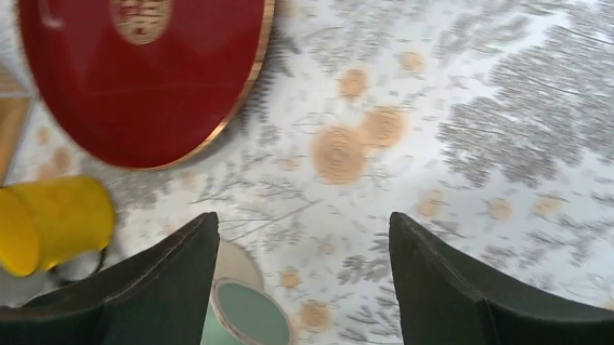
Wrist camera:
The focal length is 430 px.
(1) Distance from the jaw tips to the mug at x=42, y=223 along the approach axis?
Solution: 122 mm
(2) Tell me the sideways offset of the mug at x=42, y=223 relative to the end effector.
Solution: left: 235 mm
